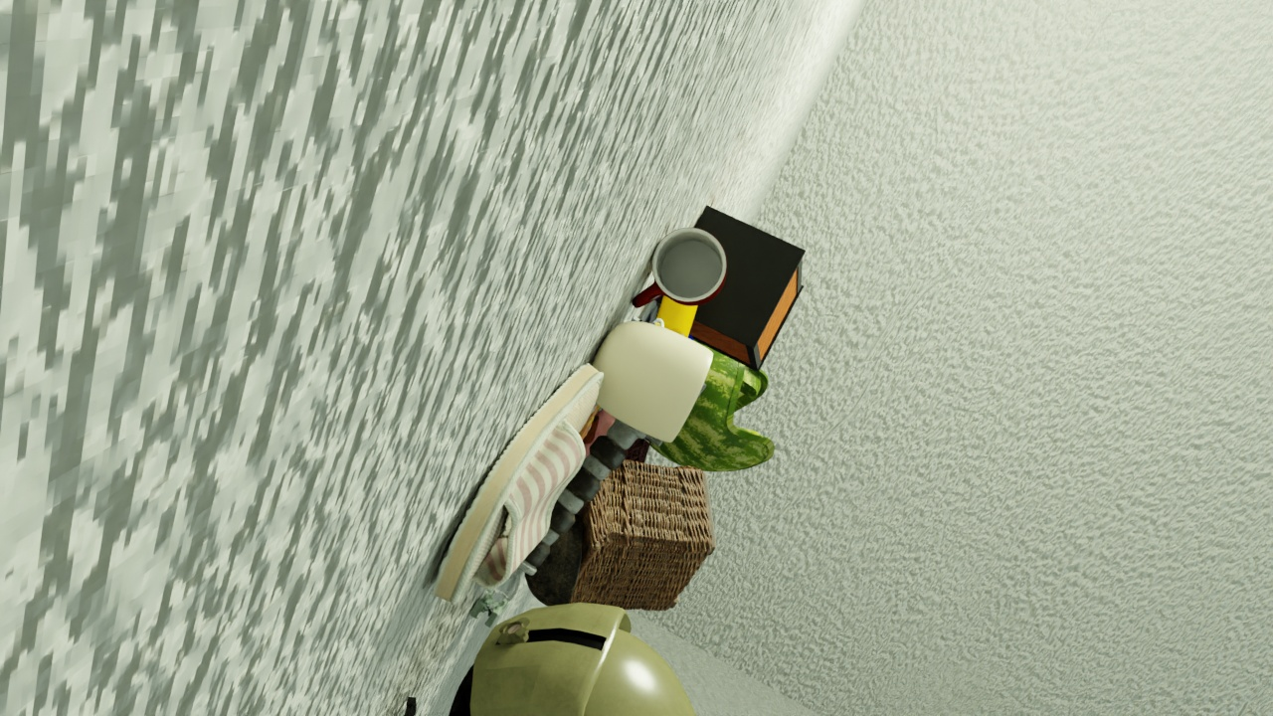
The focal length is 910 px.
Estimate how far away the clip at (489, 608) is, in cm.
99.4
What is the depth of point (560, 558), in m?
1.132
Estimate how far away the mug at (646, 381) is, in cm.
87.5
